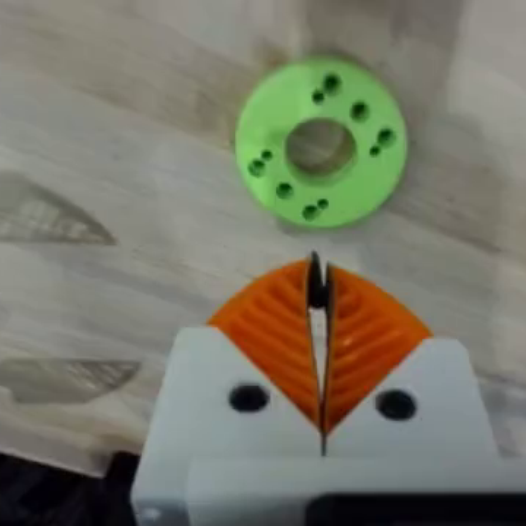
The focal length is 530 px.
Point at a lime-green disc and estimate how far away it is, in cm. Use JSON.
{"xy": [320, 88], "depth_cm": 25.6}
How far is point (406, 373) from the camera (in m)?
0.15
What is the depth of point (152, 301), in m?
0.35
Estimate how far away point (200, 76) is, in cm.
27.1
